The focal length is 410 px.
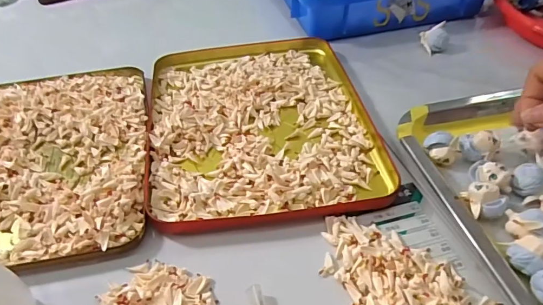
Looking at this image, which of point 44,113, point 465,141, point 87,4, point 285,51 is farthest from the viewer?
point 87,4

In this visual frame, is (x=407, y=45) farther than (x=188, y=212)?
Yes

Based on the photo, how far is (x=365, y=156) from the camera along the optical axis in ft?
1.184

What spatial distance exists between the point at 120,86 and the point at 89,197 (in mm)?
161

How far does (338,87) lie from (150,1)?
37.0 cm

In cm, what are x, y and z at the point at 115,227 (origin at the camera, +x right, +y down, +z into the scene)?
(-11.6, 5.6, 29.0)

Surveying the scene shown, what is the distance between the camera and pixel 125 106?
0.394m

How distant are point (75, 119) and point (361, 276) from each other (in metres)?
0.300

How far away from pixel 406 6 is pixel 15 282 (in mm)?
478

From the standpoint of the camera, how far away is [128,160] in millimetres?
345

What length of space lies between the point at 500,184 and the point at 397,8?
0.875ft

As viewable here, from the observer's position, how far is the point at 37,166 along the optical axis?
34.9 centimetres

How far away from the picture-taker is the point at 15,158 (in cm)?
34.9

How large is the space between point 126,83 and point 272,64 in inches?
6.35

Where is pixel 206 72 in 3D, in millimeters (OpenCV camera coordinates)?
(-73, -88, 452)

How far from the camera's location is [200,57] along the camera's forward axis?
0.485 m

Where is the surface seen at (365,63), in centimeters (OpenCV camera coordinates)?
(10.3, -9.9, 47.0)

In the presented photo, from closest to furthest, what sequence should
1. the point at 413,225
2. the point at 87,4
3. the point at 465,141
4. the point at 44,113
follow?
the point at 413,225 → the point at 465,141 → the point at 44,113 → the point at 87,4

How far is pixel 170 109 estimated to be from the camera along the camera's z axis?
39.5 cm

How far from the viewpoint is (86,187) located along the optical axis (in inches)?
12.41

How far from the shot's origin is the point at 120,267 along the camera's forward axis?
282 millimetres

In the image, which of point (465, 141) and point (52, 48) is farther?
point (52, 48)
